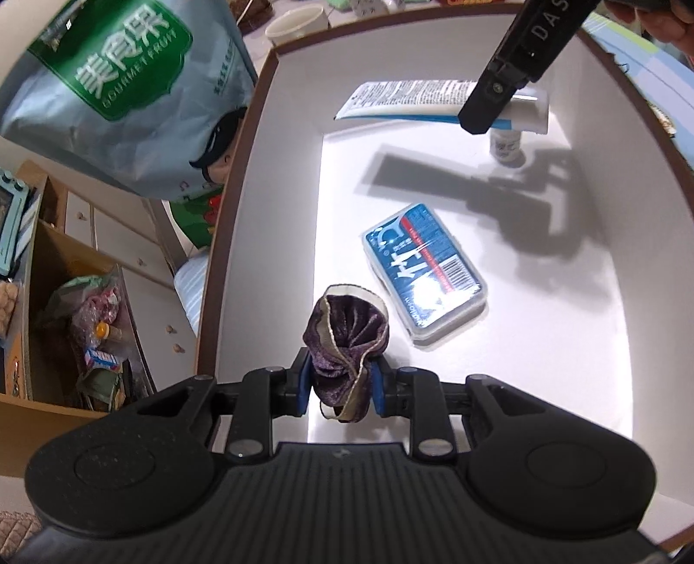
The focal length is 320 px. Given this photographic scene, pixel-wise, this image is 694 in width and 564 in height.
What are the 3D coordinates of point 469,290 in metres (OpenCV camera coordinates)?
(0.078, 0.008, 0.187)

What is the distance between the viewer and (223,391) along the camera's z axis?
0.091 meters

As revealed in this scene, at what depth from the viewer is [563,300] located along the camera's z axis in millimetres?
189

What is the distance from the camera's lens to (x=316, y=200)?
28.0cm

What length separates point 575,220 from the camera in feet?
0.664

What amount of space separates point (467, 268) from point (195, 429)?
0.175 meters

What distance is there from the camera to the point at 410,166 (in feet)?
0.878

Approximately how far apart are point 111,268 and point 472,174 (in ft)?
3.576

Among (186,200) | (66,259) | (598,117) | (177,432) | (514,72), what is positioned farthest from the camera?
(66,259)

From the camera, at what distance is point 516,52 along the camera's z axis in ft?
0.276

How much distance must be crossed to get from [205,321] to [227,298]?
0.061ft

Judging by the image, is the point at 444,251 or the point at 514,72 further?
the point at 444,251

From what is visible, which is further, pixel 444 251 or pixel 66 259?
pixel 66 259

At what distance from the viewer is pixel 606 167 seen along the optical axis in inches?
6.55

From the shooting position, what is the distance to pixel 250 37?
53.0 centimetres

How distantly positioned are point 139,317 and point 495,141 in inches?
38.52

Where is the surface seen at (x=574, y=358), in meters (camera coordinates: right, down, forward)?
(0.159, 0.056, 0.174)

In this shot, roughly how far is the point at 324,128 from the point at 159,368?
771 millimetres

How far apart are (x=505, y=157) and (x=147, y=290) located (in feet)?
3.609

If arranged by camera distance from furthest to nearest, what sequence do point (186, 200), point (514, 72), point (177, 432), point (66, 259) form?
1. point (66, 259)
2. point (186, 200)
3. point (514, 72)
4. point (177, 432)

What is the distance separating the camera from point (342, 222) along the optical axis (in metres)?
0.269

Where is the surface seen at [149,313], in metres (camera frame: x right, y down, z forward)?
(-0.607, 0.118, 0.892)

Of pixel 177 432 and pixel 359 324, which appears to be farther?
pixel 359 324
